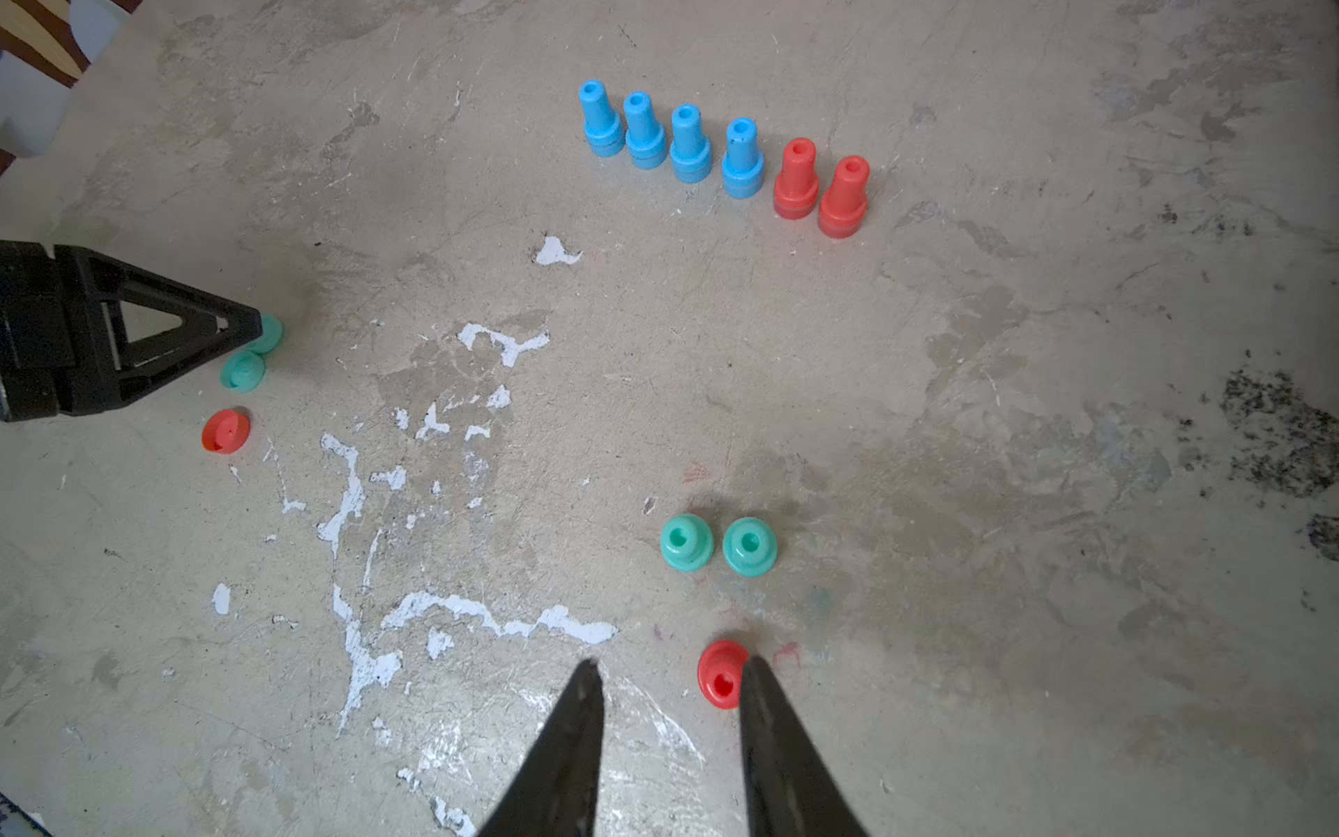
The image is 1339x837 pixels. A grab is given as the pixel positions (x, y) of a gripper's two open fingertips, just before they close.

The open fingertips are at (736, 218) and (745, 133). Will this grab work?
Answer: Yes

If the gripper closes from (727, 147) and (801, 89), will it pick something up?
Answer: No

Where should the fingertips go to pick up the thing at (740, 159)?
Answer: [[717, 204], [766, 146]]

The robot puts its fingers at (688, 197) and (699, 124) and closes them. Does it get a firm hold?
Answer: Yes

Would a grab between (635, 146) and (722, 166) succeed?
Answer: No

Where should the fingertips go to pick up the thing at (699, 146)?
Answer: [[663, 164], [720, 156]]

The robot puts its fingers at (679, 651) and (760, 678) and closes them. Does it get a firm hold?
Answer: Yes

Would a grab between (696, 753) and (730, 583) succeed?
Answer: Yes

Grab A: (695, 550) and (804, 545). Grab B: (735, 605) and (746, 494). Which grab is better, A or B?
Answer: B

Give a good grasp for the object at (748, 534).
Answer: [[748, 497], [752, 602]]

